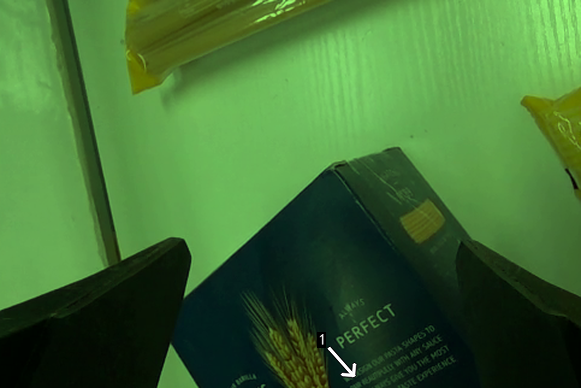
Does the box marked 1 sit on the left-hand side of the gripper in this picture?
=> No
